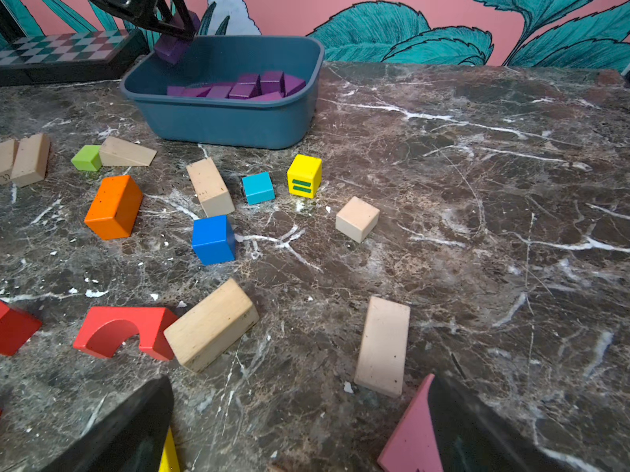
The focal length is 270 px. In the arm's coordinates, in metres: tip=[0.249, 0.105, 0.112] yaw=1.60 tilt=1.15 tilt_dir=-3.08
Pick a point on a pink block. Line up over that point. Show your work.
Pink block: pixel (410, 451)
Spot straight below the gripper: (306, 430)
Error right in the picture ≈ 0.061 m
Error up in the picture ≈ -0.011 m
Picture right, in the arm's axes = (cos(yaw), sin(yaw)) = (cos(1.60), sin(1.60)) = (-0.029, 1.000)
Picture up, in the arm's axes = (-sin(yaw), cos(yaw)) = (-1.000, -0.029)
Move = error right · picture right + error up · picture up = 0.061 · (-0.029, 1.000) + (-0.011) · (-1.000, -0.029) = (0.009, 0.061) m
New position = tip + move = (0.249, 0.105) + (0.009, 0.061) = (0.258, 0.166) m
Distance to move = √(0.009² + 0.061²) = 0.062 m
Already lined up (within 0.02 m)? 0.062 ≥ 0.02, so no
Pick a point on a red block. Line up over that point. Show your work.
Red block: pixel (111, 325)
Spot straight below the gripper: (306, 430)
Error right in the picture ≈ -0.143 m
Error up in the picture ≈ 0.057 m
Picture right, in the arm's axes = (cos(yaw), sin(yaw)) = (cos(1.60), sin(1.60)) = (-0.029, 1.000)
Picture up, in the arm's axes = (-sin(yaw), cos(yaw)) = (-1.000, -0.029)
Move = error right · picture right + error up · picture up = -0.143 · (-0.029, 1.000) + 0.057 · (-1.000, -0.029) = (-0.053, -0.145) m
New position = tip + move = (0.249, 0.105) + (-0.053, -0.145) = (0.196, -0.040) m
Distance to move = √((-0.053)² + (-0.145)²) = 0.154 m
Already lined up (within 0.02 m)? 0.154 ≥ 0.02, so no
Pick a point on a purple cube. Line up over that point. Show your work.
Purple cube: pixel (271, 79)
Spot straight below the gripper: (306, 430)
Error right in the picture ≈ -0.043 m
Error up in the picture ≈ 0.383 m
Picture right, in the arm's axes = (cos(yaw), sin(yaw)) = (cos(1.60), sin(1.60)) = (-0.029, 1.000)
Picture up, in the arm's axes = (-sin(yaw), cos(yaw)) = (-1.000, -0.029)
Move = error right · picture right + error up · picture up = -0.043 · (-0.029, 1.000) + 0.383 · (-1.000, -0.029) = (-0.382, -0.054) m
New position = tip + move = (0.249, 0.105) + (-0.382, -0.054) = (-0.133, 0.051) m
Distance to move = √((-0.382)² + (-0.054)²) = 0.386 m
Already lined up (within 0.02 m)? 0.386 ≥ 0.02, so no
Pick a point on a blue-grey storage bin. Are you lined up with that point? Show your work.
Blue-grey storage bin: pixel (269, 125)
Spot straight below the gripper: (306, 430)
Error right in the picture ≈ -0.037 m
Error up in the picture ≈ 0.267 m
Picture right, in the arm's axes = (cos(yaw), sin(yaw)) = (cos(1.60), sin(1.60)) = (-0.029, 1.000)
Picture up, in the arm's axes = (-sin(yaw), cos(yaw)) = (-1.000, -0.029)
Move = error right · picture right + error up · picture up = -0.037 · (-0.029, 1.000) + 0.267 · (-1.000, -0.029) = (-0.266, -0.045) m
New position = tip + move = (0.249, 0.105) + (-0.266, -0.045) = (-0.017, 0.060) m
Distance to move = √((-0.266)² + (-0.045)²) = 0.270 m
Lined up (within 0.02 m)? 0.270 ≥ 0.02, so no
